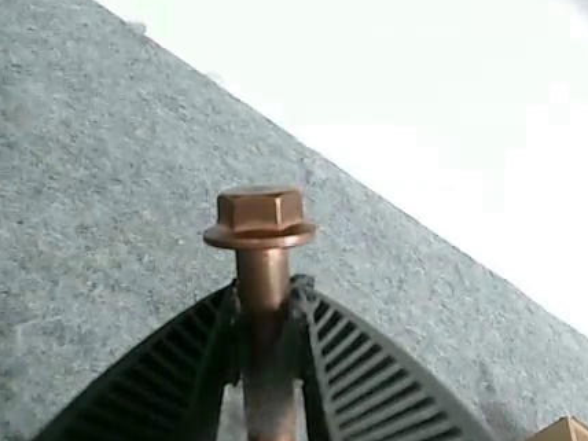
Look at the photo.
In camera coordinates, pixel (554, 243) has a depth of 21.2 in.
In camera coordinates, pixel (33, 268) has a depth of 9.4 in.
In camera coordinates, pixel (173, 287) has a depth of 11.1 in.
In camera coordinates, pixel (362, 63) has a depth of 17.3 in.
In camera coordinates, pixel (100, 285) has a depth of 10.1 in.
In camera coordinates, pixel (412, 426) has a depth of 3.6 in.
